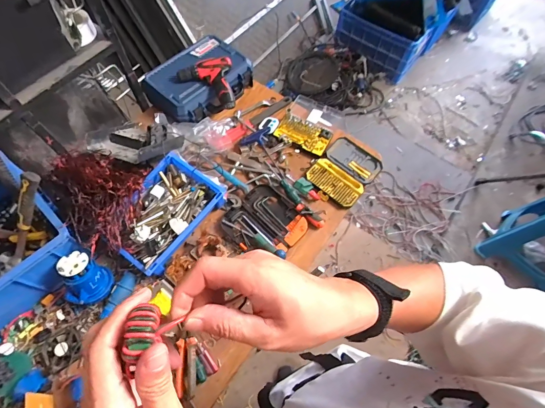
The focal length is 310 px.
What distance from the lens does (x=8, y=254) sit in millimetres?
832

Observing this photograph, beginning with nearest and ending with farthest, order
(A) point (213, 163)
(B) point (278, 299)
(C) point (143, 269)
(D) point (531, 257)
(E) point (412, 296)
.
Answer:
(B) point (278, 299), (E) point (412, 296), (C) point (143, 269), (A) point (213, 163), (D) point (531, 257)

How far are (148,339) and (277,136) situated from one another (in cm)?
96.0

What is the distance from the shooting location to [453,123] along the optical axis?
2465mm

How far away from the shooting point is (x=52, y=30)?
903 mm

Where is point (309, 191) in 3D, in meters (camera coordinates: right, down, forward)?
(0.122, -0.041, 1.006)

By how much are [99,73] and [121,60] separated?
336mm

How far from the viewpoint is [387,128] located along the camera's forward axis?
2.288m

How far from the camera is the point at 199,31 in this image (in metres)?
1.768

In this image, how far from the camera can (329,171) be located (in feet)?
3.474

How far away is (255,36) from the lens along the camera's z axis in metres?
2.060

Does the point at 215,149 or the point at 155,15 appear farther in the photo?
the point at 155,15

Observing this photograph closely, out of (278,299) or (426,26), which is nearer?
(278,299)

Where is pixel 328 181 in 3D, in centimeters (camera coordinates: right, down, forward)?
(19.1, -7.6, 105.2)

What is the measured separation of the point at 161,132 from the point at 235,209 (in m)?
0.338

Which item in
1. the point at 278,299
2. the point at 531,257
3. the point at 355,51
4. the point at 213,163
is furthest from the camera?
the point at 355,51

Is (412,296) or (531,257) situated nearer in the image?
(412,296)

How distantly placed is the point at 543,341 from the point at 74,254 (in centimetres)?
89.3

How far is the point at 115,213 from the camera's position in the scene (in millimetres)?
827

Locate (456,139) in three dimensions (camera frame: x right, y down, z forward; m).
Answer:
(1.459, -0.509, 2.448)

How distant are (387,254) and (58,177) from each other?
5.147 ft

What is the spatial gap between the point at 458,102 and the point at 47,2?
8.640 ft

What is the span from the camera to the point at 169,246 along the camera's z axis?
2.783 feet
